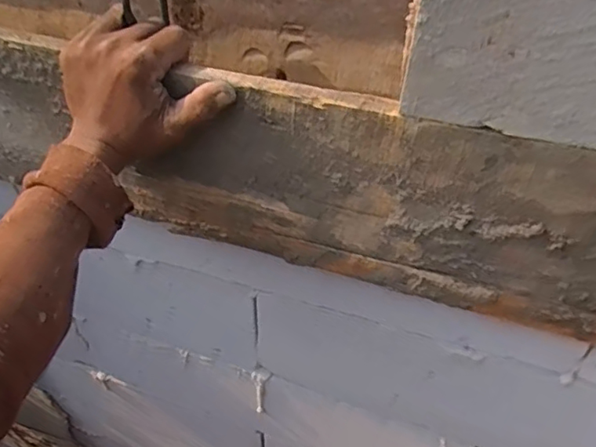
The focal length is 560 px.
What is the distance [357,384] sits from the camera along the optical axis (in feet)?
2.285

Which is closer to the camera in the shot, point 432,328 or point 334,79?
point 334,79

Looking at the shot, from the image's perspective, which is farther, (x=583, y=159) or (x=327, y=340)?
(x=327, y=340)

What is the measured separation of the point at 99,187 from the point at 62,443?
1263 millimetres

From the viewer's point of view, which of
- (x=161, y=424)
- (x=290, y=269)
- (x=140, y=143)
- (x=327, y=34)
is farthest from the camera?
(x=161, y=424)

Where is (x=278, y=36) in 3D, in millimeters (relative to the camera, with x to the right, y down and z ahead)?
(-19, -150, 486)

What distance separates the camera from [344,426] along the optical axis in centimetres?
76.7

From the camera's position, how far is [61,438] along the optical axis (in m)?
1.363

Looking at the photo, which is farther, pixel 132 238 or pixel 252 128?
pixel 132 238

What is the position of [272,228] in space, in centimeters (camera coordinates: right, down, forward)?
(-2.4, 0.6, 50.0)

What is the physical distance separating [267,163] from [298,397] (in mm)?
431

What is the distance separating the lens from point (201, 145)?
0.449m

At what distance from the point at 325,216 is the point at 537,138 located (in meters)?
0.164

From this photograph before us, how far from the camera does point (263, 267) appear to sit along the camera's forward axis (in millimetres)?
568

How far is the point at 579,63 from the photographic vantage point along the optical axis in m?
0.320

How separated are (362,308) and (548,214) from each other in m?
0.221

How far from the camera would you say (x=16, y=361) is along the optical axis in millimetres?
333

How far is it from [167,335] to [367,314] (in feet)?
1.023

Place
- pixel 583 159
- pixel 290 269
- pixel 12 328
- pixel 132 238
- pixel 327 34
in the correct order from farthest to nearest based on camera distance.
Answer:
pixel 132 238
pixel 290 269
pixel 327 34
pixel 583 159
pixel 12 328

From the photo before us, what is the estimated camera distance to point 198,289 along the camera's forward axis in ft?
2.153

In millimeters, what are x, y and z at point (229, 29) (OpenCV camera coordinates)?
(-61, -161, 496)

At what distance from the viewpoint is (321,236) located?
1.584 feet

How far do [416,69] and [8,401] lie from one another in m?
0.326
